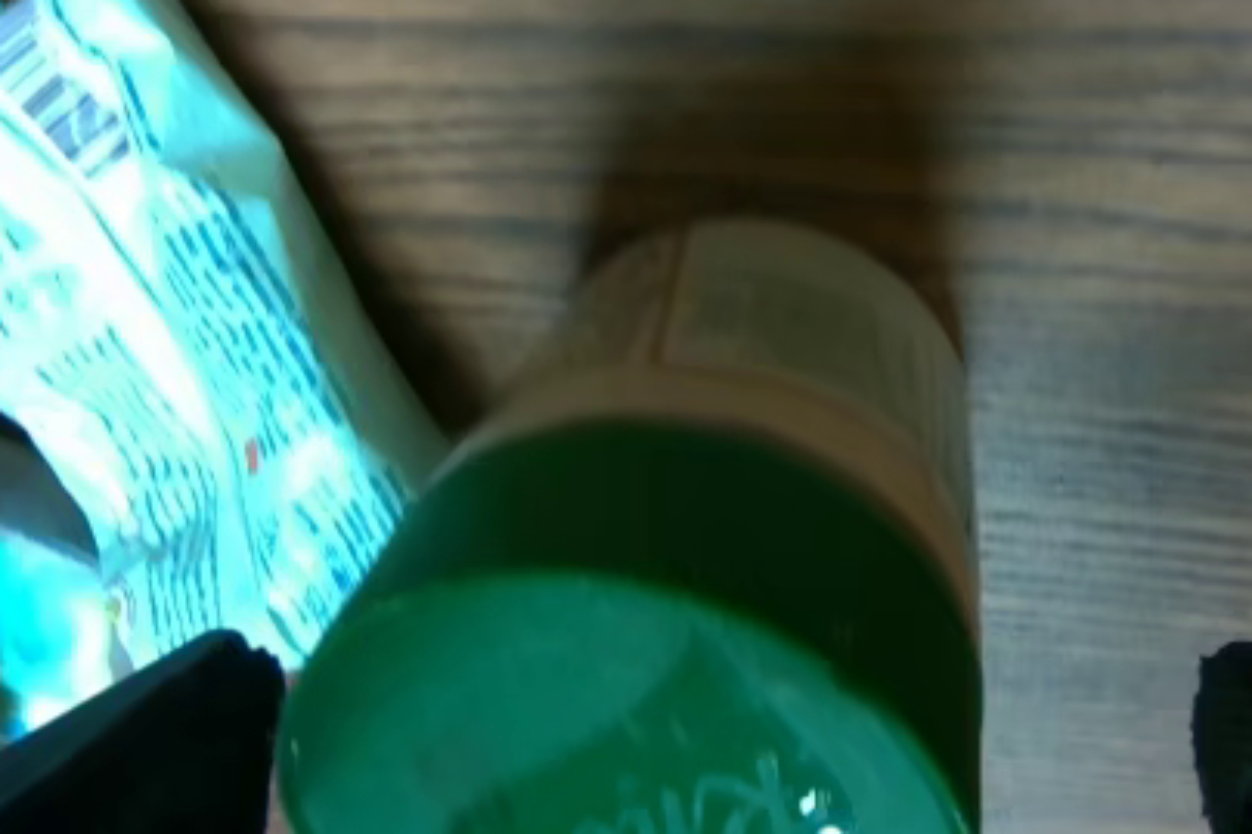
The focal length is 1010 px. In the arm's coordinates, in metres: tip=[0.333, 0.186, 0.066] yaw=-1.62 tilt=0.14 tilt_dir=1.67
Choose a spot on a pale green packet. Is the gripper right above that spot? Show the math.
Pale green packet: pixel (60, 212)
Going straight down, the gripper lands at: (754, 689)
Gap right in the image ≈ -0.113 m
Gap up in the image ≈ 0.021 m
Image right, in the arm's axes = (cos(yaw), sin(yaw)) = (cos(-1.62), sin(-1.62)) = (-0.049, -0.999)
Image up, in the arm's axes = (-sin(yaw), cos(yaw)) = (0.999, -0.049)
Move = gap right · image right + gap up · image up = -0.113 · (-0.049, -0.999) + 0.021 · (0.999, -0.049) = (0.027, 0.112) m
Target = tip + move = (0.333, 0.186) + (0.027, 0.112) = (0.360, 0.298) m
Distance to move = √(0.027² + 0.112²) = 0.115 m
Lined up (within 0.02 m)? 0.115 ≥ 0.02, so no
